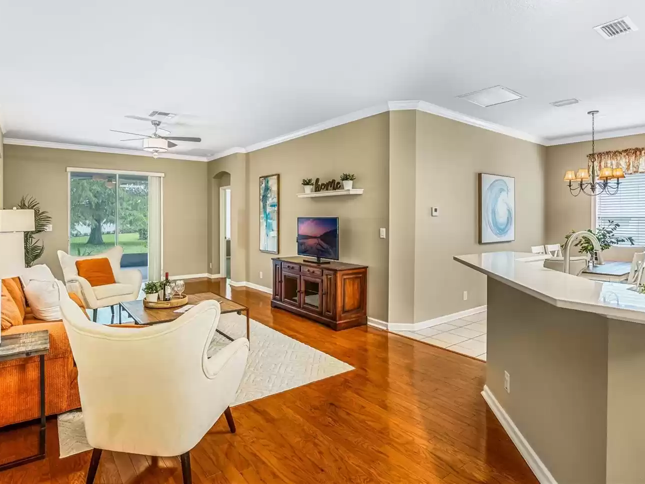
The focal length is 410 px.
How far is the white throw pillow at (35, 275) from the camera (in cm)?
382.2
